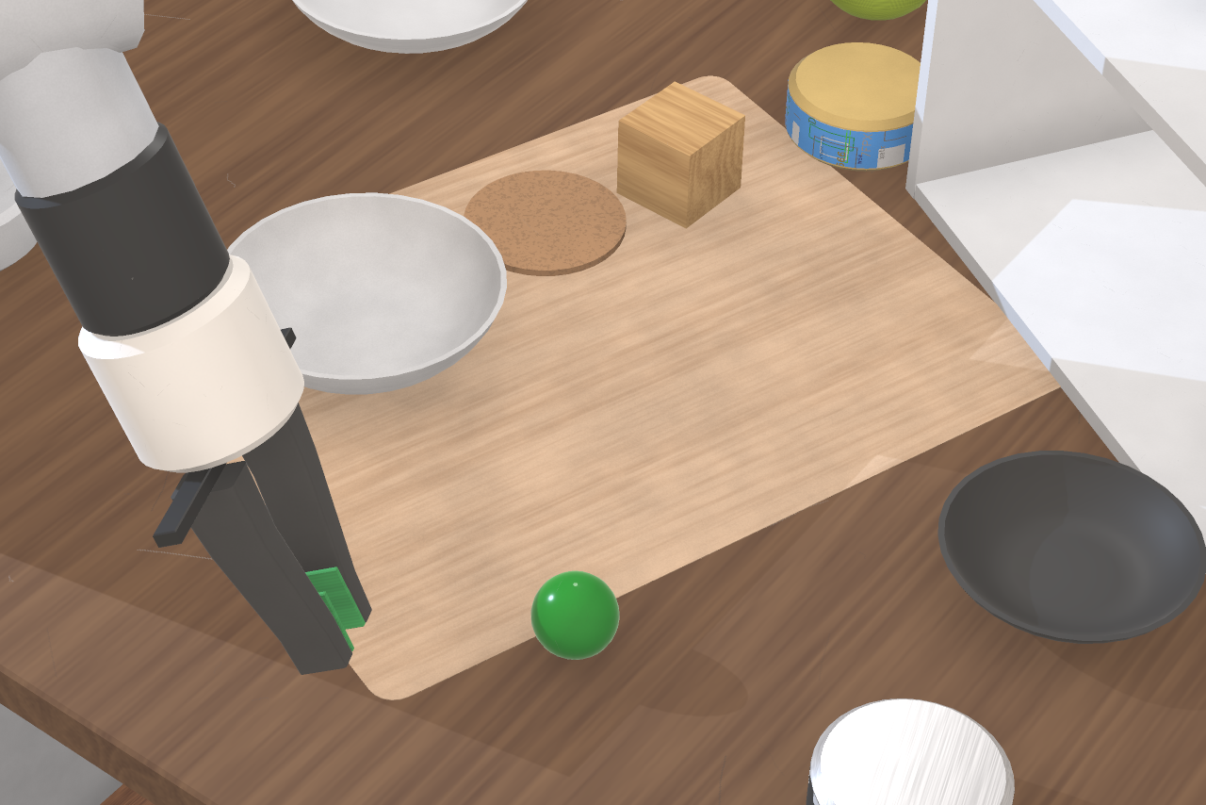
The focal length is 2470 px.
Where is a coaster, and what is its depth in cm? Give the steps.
Pixel: (549, 221)
Edge pixels: (473, 223), (626, 223)
Size in the image = 626 − 473 = 153 px
Physical size ≈ 8.3 cm
Distance = focal length × physical size ÷ size in the image = 2470 × 8.3 ÷ 153 = 134.0 cm
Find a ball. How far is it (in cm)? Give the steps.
Pixel: (575, 615)
Edge pixels: (574, 571), (574, 659)
Size in the image = 659 − 571 = 88 px
Physical size ≈ 3.9 cm
Distance = focal length × physical size ÷ size in the image = 2470 × 3.9 ÷ 88 = 109.5 cm
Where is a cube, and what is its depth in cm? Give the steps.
Pixel: (680, 154)
Edge pixels: (651, 210), (708, 97)
Size in the image = √((708 − 651)² + (210 − 97)²) = 127 px
Physical size ≈ 7.0 cm
Distance = focal length × physical size ÷ size in the image = 2470 × 7.0 ÷ 127 = 136.1 cm
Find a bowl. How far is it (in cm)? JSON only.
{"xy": [1072, 547], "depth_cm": 117.1}
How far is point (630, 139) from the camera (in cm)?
134.4
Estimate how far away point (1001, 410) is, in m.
1.25
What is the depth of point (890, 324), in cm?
129.5
